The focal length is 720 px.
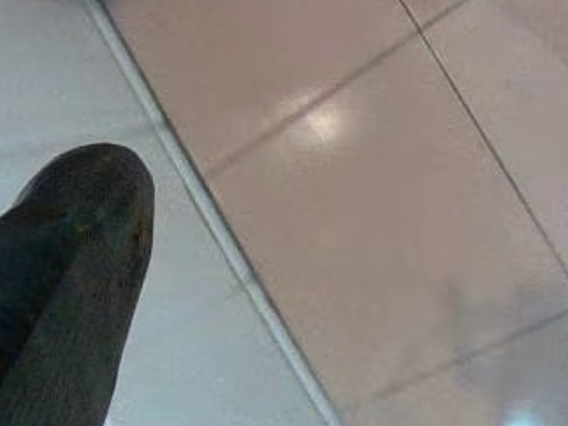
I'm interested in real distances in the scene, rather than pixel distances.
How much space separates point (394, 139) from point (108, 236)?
61.1 centimetres

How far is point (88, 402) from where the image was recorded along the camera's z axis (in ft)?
0.274

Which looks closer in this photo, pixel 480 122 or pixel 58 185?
pixel 58 185

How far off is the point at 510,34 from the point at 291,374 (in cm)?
40.1

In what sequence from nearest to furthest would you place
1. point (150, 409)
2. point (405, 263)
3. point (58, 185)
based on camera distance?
point (58, 185)
point (150, 409)
point (405, 263)

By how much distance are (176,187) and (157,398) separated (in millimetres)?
230

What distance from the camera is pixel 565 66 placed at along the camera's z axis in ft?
1.945

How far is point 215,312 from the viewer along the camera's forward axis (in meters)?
0.713

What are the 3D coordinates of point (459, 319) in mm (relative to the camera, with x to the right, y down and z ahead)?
(168, 101, 687)

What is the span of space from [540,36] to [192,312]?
40.0 centimetres

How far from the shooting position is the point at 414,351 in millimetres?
716

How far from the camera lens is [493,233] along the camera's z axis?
653 mm

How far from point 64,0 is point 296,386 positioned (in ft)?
1.519

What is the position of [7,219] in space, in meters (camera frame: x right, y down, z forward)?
(-0.029, 0.000, 0.079)

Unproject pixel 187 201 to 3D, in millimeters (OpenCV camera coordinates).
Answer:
(-98, -13, 755)

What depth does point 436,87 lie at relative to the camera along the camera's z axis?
64.7 cm

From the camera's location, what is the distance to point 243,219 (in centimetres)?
77.1

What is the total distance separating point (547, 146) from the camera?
614 mm

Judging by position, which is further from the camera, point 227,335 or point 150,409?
point 227,335

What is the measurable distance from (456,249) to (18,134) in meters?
0.399

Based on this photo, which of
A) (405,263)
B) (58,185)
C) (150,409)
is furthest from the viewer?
(405,263)

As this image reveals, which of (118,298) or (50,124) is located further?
(50,124)

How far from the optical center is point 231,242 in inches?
30.61
